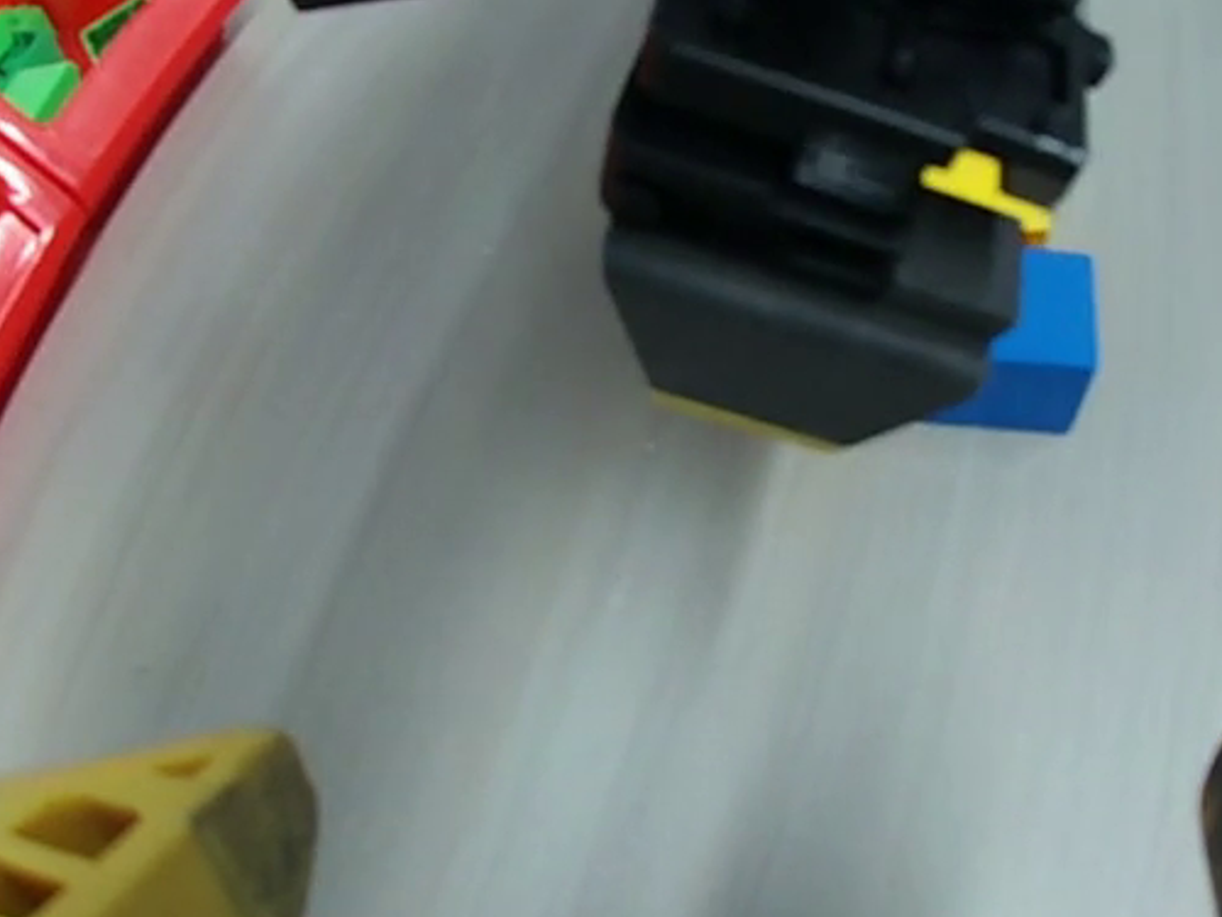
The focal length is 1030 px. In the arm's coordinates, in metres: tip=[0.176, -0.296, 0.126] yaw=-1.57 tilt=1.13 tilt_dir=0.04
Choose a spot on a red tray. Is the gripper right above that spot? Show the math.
Red tray: at (76, 128)
Going straight down, the gripper lands at: (788, 897)
Gap right in the image ≈ -0.220 m
Gap up in the image ≈ 0.200 m
Image right, in the arm's axes = (cos(yaw), sin(yaw)) = (cos(-1.57), sin(-1.57)) = (0.001, -1.000)
Image up, in the arm's axes = (-sin(yaw), cos(yaw)) = (1.000, 0.001)
Move = gap right × image right + gap up × image up = -0.220 × (0.001, -1.000) + 0.200 × (1.000, 0.001) = (0.200, 0.220) m
Target = tip + move = (0.176, -0.296) + (0.200, 0.220) = (0.376, -0.076) m
Distance to move = √(0.200² + 0.220²) = 0.297 m
Lined up (within 0.02 m)? 0.297 ≥ 0.02, so no
